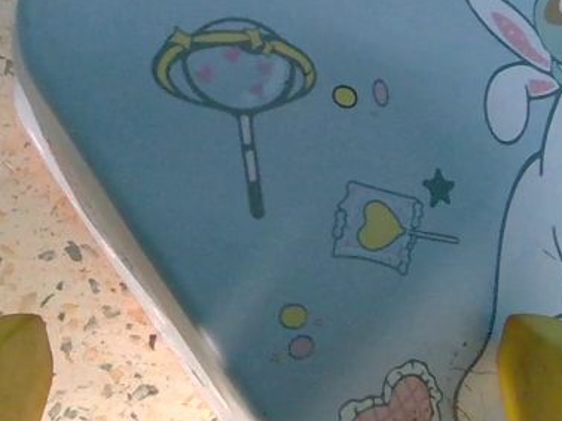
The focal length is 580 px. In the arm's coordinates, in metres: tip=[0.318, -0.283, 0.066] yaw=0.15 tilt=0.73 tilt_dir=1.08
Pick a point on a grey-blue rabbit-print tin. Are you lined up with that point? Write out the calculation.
Grey-blue rabbit-print tin: pixel (378, 88)
Spot straight below the gripper: (269, 348)
Offset right in the image ≈ 0.011 m
Offset up in the image ≈ 0.041 m
Image right, in the arm's axes = (cos(yaw), sin(yaw)) = (cos(0.15), sin(0.15)) = (0.989, 0.149)
Image up, in the arm's axes = (-sin(yaw), cos(yaw)) = (-0.149, 0.989)
Move = offset right · image right + offset up · image up = 0.011 · (0.989, 0.149) + 0.041 · (-0.149, 0.989) = (0.005, 0.042) m
New position = tip + move = (0.318, -0.283) + (0.005, 0.042) = (0.323, -0.241) m
Length of the move = √(0.005² + 0.042²) = 0.042 m
Lined up (within 0.02 m)? 0.042 ≥ 0.02, so no
